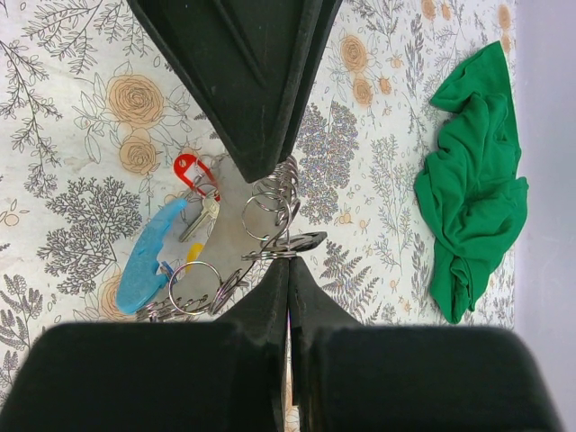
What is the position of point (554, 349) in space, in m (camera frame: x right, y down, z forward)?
(0.429, 0.211, 0.566)

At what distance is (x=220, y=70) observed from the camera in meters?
0.12

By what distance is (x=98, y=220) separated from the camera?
0.25 meters

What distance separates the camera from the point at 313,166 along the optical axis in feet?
1.15

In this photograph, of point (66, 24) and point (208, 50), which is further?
point (66, 24)

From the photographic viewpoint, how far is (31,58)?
226mm

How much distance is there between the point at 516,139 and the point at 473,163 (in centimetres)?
16.6

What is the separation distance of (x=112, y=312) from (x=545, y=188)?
2.102 ft

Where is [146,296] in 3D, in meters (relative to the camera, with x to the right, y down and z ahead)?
(-0.074, 0.039, 0.178)

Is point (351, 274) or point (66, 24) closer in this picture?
point (66, 24)

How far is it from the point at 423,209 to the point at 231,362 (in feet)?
1.42

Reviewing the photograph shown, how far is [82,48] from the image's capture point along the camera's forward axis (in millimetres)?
241

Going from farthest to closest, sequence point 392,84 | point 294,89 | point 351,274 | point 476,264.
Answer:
point 476,264 > point 392,84 > point 351,274 > point 294,89

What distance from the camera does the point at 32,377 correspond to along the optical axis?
31 mm

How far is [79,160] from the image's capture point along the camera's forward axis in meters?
0.24

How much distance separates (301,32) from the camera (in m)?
0.11

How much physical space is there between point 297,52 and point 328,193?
255 mm

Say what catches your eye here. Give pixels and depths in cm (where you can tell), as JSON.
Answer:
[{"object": "blue key", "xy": [148, 256]}, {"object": "red key", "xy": [193, 171], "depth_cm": 28.4}]
